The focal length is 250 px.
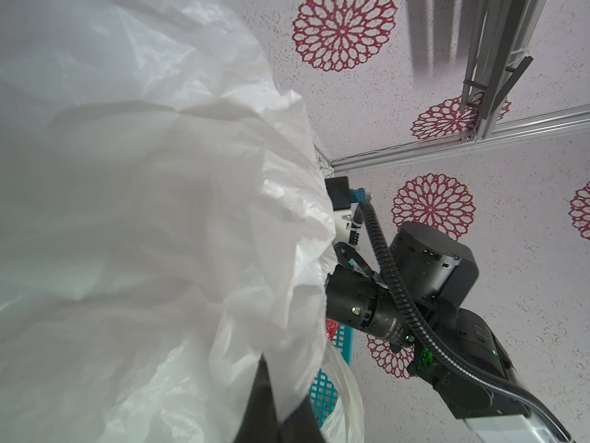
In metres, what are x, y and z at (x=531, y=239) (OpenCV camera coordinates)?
(0.590, 0.041, 0.635)

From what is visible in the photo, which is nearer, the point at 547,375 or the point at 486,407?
the point at 486,407

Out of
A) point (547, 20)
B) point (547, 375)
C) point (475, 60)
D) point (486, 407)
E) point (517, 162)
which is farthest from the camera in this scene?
point (517, 162)

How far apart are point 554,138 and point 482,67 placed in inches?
19.33

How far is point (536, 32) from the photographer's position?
0.435 metres

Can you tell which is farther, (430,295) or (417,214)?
(417,214)

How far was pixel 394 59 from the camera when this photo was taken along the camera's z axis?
0.482 m

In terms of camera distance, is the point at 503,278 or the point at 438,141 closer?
the point at 503,278

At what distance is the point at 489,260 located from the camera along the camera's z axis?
669 millimetres

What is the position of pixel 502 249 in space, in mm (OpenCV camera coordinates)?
(539, 67, 659)

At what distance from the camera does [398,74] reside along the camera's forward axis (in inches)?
20.34

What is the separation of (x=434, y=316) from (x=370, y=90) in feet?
1.627

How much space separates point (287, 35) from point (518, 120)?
0.641 m

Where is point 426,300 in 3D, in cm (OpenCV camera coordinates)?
(11.3, 6.4, 21.8)

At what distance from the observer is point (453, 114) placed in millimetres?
636

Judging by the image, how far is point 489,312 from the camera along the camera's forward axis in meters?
0.649

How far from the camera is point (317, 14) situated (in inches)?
15.60

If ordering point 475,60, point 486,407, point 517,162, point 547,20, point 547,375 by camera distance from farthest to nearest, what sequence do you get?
point 517,162 > point 547,375 > point 547,20 > point 475,60 > point 486,407

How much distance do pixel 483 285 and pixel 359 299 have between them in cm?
62.7

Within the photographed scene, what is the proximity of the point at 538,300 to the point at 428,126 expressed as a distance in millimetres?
477

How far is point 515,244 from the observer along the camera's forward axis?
0.648m

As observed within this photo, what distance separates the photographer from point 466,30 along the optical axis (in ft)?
1.414

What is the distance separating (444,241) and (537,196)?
64.2 cm
